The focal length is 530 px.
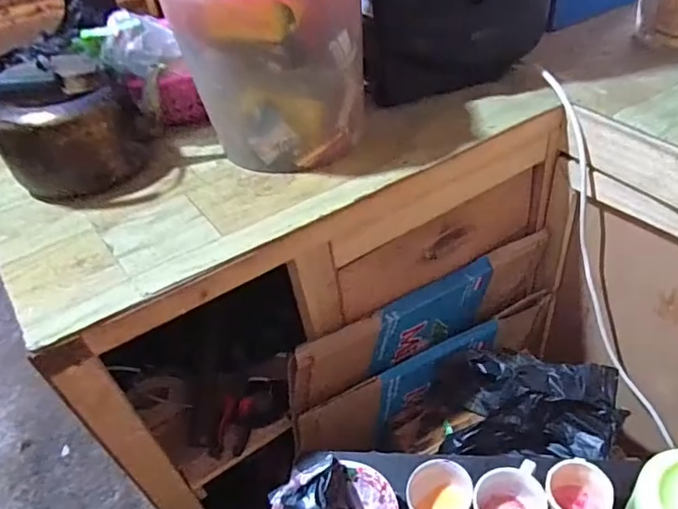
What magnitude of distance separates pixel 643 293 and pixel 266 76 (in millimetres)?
674

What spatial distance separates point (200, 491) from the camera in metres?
0.777

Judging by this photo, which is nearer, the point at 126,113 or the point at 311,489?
the point at 311,489

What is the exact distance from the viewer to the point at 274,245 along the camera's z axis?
0.658 metres

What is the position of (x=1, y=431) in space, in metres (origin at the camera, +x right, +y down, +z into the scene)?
(-0.960, 0.523, 1.674)

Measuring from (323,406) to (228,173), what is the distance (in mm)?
348

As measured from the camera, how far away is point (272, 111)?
718mm

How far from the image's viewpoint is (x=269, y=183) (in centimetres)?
73.9

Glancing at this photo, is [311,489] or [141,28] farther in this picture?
[141,28]

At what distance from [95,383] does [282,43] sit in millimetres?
440

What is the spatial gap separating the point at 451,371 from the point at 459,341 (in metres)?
0.056

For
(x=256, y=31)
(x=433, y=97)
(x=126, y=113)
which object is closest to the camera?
(x=256, y=31)

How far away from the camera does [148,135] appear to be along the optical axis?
769mm

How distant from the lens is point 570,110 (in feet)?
2.641

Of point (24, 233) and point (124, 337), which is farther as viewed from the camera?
point (24, 233)

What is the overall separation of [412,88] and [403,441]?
57.1 centimetres

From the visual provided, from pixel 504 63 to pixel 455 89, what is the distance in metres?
0.091

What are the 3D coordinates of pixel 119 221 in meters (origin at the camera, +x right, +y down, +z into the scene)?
(-0.262, -0.036, 0.713)

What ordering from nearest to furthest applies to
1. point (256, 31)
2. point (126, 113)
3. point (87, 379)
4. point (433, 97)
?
point (87, 379)
point (256, 31)
point (126, 113)
point (433, 97)

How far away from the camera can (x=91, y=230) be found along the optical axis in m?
0.700

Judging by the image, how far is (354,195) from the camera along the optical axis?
0.682m

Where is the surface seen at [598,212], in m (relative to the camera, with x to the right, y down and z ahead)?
(0.434, -0.070, 0.844)

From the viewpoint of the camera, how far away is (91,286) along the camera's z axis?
2.035 feet
